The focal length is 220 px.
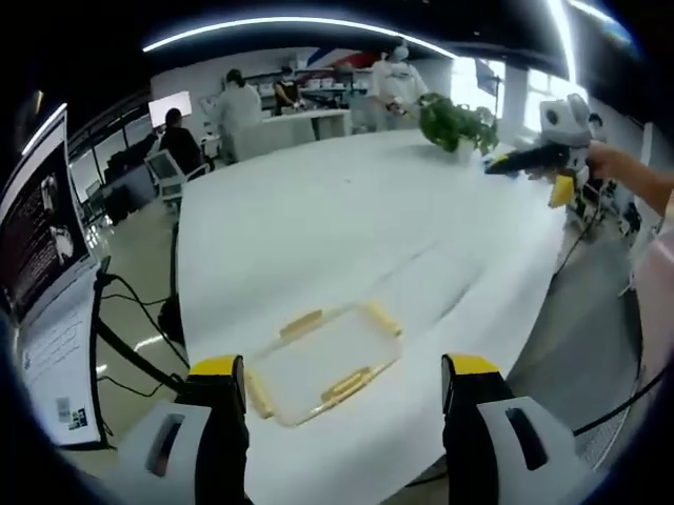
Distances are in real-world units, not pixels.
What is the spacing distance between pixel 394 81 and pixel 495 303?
67.76 inches

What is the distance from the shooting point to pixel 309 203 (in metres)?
0.553

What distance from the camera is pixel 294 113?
11.692 feet

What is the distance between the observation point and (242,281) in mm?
357

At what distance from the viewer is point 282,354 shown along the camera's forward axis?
0.258 meters

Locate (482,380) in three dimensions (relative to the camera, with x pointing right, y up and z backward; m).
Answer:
(0.060, -0.055, -0.070)

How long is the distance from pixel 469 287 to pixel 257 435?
37.0cm

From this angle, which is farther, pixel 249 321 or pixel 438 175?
pixel 438 175

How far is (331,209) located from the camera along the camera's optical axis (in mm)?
524

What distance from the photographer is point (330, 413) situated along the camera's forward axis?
19.9 centimetres

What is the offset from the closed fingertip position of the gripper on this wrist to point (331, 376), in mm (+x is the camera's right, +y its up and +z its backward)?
(-12, -96, -111)

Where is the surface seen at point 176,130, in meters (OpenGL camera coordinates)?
(-1.562, 1.137, -1.410)

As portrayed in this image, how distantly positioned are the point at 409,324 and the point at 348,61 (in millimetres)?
6156

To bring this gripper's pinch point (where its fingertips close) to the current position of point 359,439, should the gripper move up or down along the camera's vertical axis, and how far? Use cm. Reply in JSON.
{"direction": "down", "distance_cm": 14.7}

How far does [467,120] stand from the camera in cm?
69.3

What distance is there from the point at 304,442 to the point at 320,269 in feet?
0.873

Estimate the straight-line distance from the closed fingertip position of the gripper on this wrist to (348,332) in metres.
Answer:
0.166

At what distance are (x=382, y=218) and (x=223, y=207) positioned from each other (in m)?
0.451

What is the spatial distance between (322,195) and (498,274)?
1.524ft

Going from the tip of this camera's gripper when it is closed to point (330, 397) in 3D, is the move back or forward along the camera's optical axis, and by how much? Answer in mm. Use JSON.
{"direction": "forward", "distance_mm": 74}

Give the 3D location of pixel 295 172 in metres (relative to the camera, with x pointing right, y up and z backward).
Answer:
(-0.172, 0.289, -0.751)

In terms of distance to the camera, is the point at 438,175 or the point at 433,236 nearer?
the point at 433,236

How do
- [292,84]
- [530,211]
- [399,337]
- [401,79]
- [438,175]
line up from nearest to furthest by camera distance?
[399,337], [530,211], [438,175], [401,79], [292,84]

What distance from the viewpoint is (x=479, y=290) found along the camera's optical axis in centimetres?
31.7

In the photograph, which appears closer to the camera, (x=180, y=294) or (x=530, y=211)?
(x=180, y=294)

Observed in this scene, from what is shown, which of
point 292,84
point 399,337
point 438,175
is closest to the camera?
point 399,337

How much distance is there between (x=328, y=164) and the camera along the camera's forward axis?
31.02 inches
